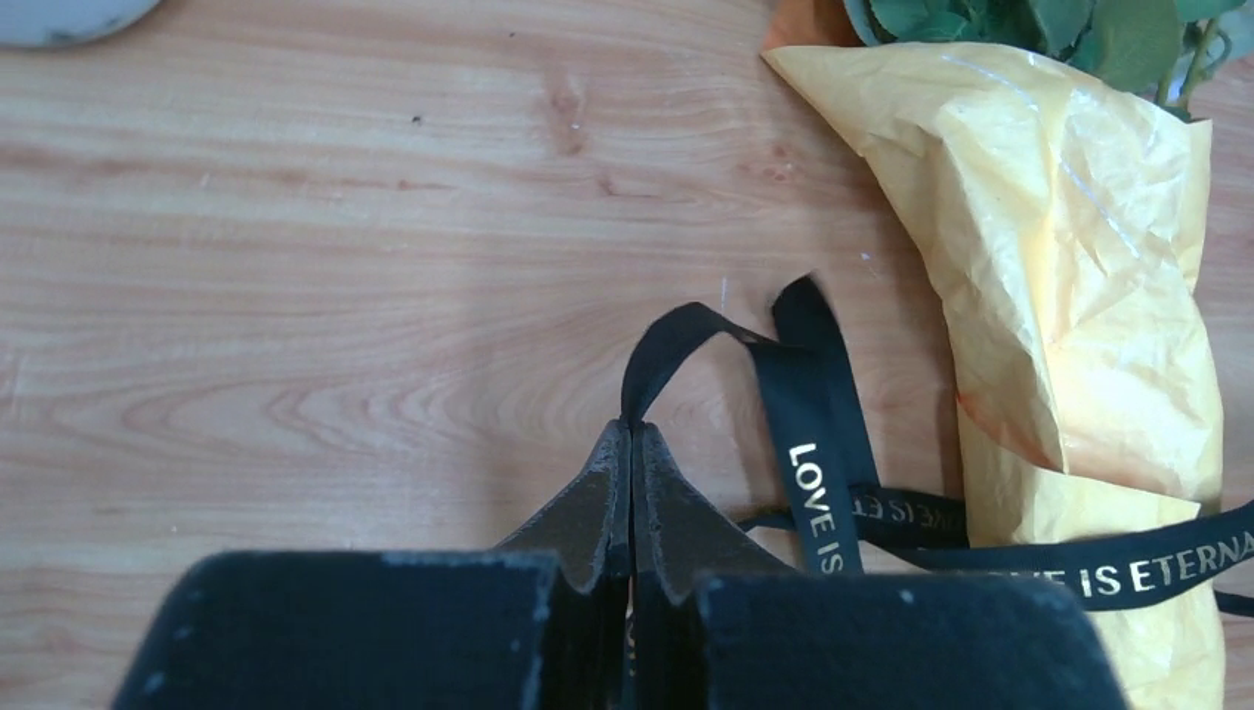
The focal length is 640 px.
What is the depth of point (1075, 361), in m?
0.232
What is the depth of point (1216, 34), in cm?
25.8
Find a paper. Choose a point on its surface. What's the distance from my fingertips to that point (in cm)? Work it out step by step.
Where the fingertips would meet: pixel (632, 436), depth ~ 14.9 cm
Paper: pixel (1043, 176), depth ~ 21.7 cm
Ahead = object depth - fingertip depth = 21.7 - 14.9 = 6.8 cm
Right of the fingertips ~ 14.0 cm
Down from the fingertips ~ -8.1 cm
Distance = sqrt(ahead**2 + right**2 + down**2) = sqrt(6.8**2 + 14.0**2 + (-8.1)**2) = 17.5 cm
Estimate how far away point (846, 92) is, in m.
0.238
